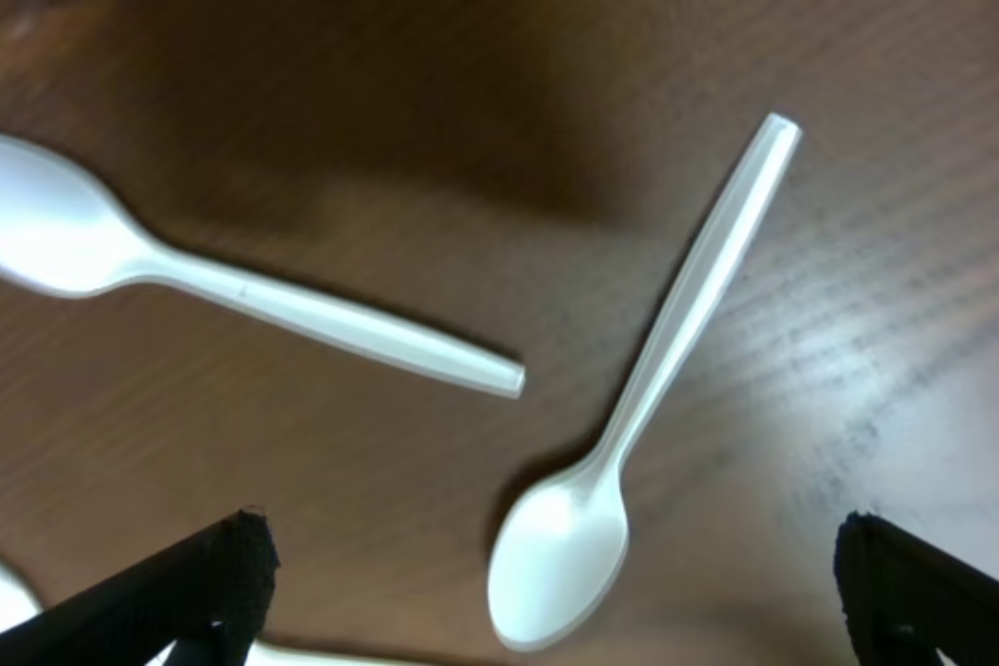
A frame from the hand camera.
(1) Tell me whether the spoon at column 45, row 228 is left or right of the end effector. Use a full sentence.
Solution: For alignment with the spoon at column 45, row 228, the direction of travel is left.
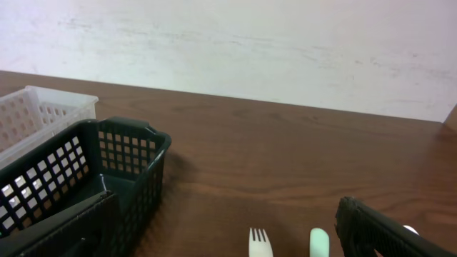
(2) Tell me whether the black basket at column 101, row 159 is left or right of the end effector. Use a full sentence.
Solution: For alignment with the black basket at column 101, row 159, the direction of travel is left.
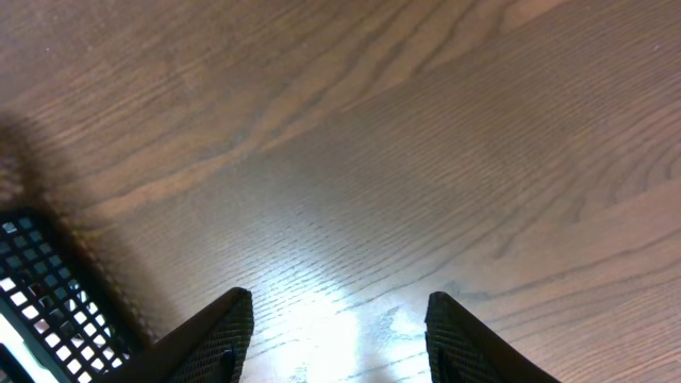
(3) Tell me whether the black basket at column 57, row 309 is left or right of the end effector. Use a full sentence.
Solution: For alignment with the black basket at column 57, row 309, the direction of travel is left.
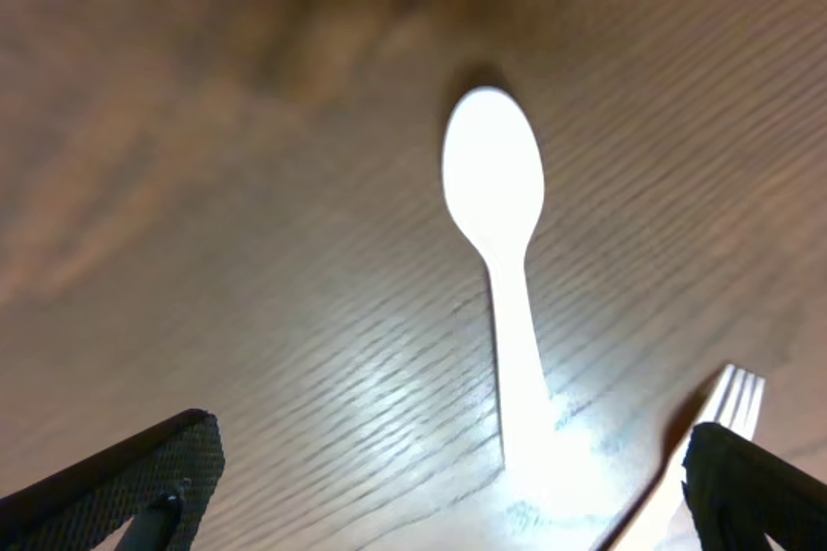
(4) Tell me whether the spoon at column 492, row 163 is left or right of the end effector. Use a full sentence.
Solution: For alignment with the spoon at column 492, row 163, the direction of travel is right.
